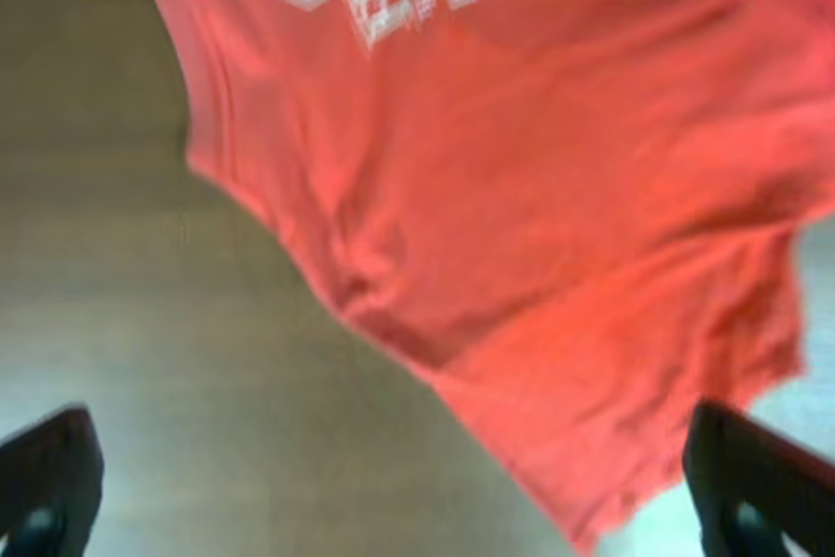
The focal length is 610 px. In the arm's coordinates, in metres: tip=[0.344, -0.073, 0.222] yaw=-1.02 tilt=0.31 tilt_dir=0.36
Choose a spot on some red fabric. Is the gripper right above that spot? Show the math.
Red fabric: pixel (535, 161)
Where the gripper would land: (370, 222)
Gap right in the picture ~ 0.087 m
Gap up in the picture ~ 0.032 m
Picture right, in the arm's axes = (cos(yaw), sin(yaw)) = (cos(-1.02), sin(-1.02)) = (0.523, -0.852)
Picture up, in the arm's axes = (-sin(yaw), cos(yaw)) = (0.852, 0.523)
Move = gap right * picture right + gap up * picture up = 0.087 * (0.523, -0.852) + 0.032 * (0.852, 0.523) = (0.073, -0.057) m
New position = tip + move = (0.344, -0.073) + (0.073, -0.057) = (0.417, -0.130) m
Distance to move = sqrt(0.073**2 + (-0.057)**2) = 0.093 m
Lined up (within 0.02 m)? 0.093 >= 0.02, so no
